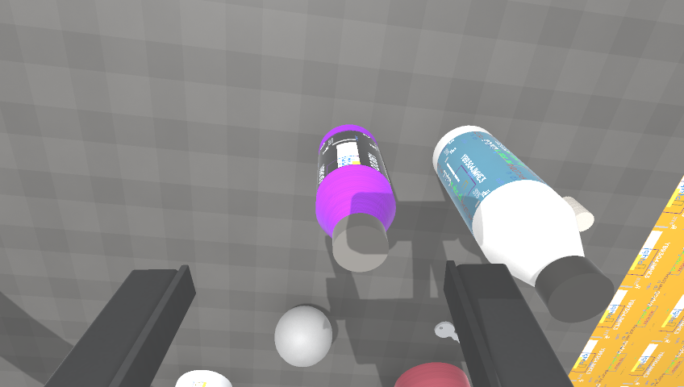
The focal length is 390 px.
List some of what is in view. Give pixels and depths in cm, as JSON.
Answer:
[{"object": "ball", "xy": [303, 336], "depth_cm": 36.0}, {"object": "key", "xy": [446, 330], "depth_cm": 42.6}, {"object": "cap", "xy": [581, 214], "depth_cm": 33.1}, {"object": "bottle", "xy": [354, 197], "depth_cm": 22.2}]

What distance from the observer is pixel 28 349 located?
16.64 inches

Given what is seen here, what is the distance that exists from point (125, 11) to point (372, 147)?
0.198 metres

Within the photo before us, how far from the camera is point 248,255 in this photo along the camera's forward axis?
14.74 inches

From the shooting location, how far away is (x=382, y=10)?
0.279 metres

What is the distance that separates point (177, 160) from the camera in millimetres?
327

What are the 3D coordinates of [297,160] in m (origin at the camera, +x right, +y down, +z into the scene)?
(-0.038, -0.028, 0.331)

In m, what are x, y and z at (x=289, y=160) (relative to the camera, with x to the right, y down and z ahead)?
(-0.044, -0.028, 0.330)

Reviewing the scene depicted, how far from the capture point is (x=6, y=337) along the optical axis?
16.28 inches

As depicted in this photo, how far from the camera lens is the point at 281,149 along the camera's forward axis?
326 millimetres

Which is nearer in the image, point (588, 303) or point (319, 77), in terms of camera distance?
point (588, 303)

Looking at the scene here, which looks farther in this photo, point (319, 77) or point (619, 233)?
point (619, 233)

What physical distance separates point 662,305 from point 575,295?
1.888m

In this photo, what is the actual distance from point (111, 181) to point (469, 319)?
0.339 metres

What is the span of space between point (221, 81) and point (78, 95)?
11.0cm

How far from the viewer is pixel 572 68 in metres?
0.303

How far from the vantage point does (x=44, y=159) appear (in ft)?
1.060

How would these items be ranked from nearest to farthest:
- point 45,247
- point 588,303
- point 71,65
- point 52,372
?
point 588,303
point 71,65
point 45,247
point 52,372
